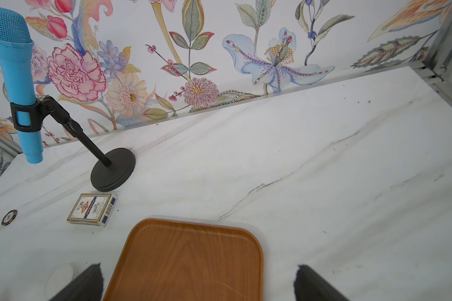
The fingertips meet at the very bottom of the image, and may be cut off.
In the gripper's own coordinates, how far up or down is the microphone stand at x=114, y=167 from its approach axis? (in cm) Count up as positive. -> -11
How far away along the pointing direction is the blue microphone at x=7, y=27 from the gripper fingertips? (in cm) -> 24
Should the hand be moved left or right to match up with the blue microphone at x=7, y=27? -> left
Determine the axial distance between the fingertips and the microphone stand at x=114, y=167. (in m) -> 0.34
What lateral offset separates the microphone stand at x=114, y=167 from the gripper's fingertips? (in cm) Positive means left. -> 20
